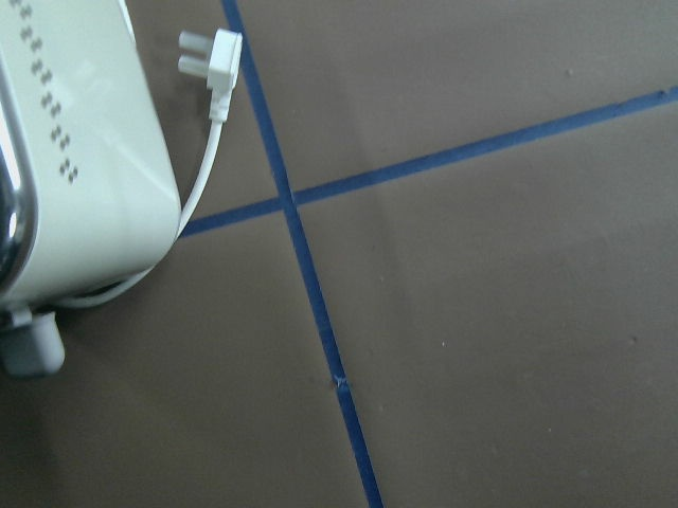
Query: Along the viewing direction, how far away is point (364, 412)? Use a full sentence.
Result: From where the picture was taken, point (364, 412) is about 13.7 inches away.
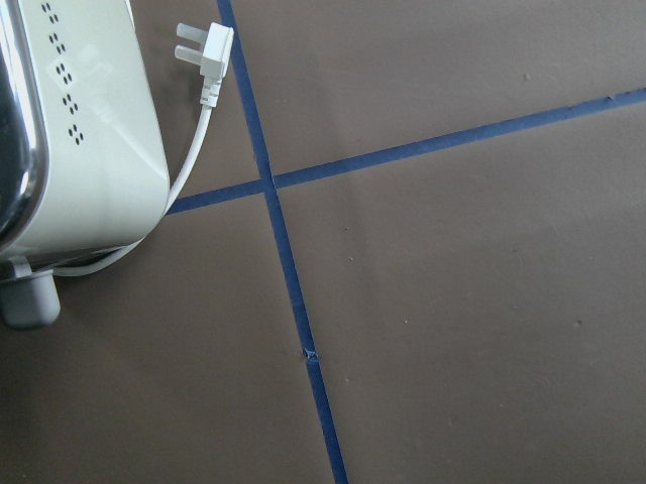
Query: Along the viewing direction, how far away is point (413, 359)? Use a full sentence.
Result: From where the picture was taken, point (413, 359) is about 14.2 inches away.
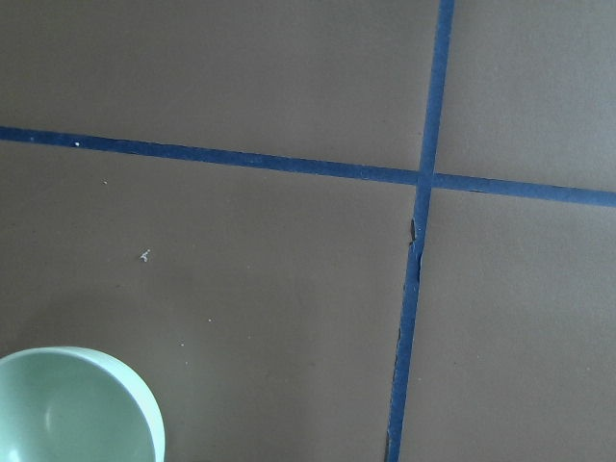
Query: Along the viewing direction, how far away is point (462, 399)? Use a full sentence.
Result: From where the picture was taken, point (462, 399) is about 12.1 inches away.
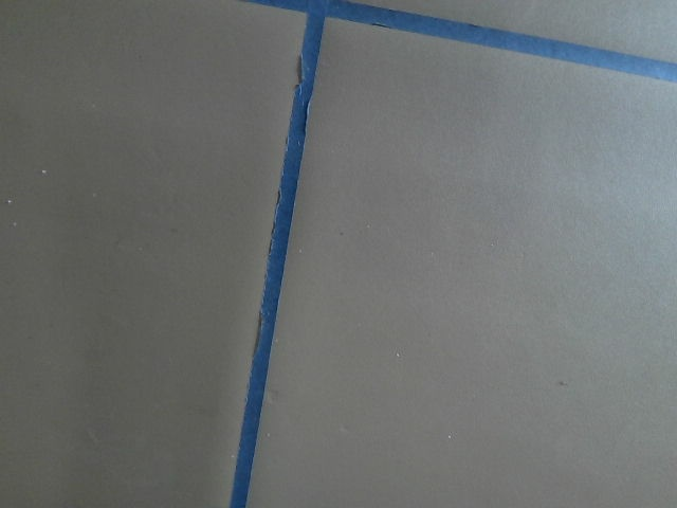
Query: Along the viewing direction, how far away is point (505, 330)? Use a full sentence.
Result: From where the picture was taken, point (505, 330) is about 11.7 inches away.
